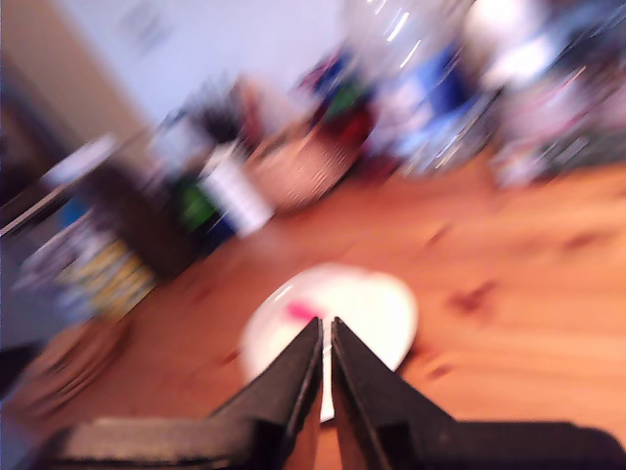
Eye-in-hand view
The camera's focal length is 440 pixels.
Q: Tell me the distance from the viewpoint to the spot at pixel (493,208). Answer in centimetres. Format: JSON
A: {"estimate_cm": 56.4}
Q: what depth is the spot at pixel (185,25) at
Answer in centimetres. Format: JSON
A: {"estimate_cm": 101.4}
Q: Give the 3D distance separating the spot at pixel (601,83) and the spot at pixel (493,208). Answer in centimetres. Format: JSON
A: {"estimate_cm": 17.5}
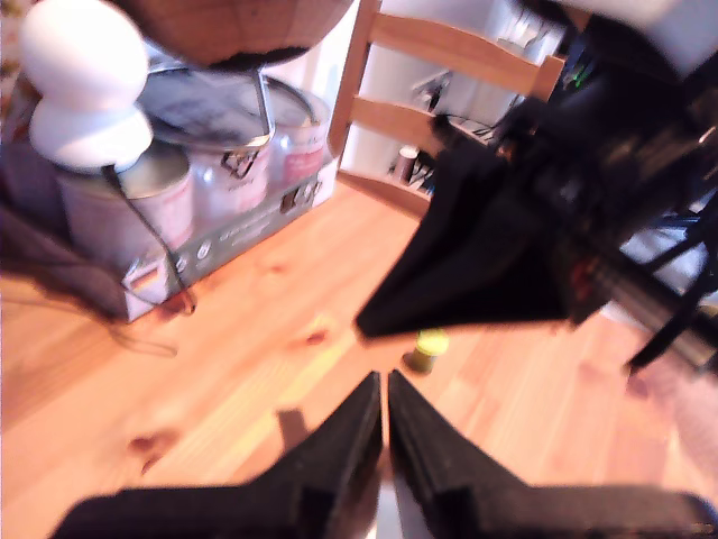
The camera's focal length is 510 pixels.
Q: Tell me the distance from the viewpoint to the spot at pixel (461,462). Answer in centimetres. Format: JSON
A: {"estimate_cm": 8.5}
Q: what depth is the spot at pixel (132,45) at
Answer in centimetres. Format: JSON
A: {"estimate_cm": 35.7}
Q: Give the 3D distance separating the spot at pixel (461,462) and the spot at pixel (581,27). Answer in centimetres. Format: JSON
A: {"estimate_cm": 15.4}
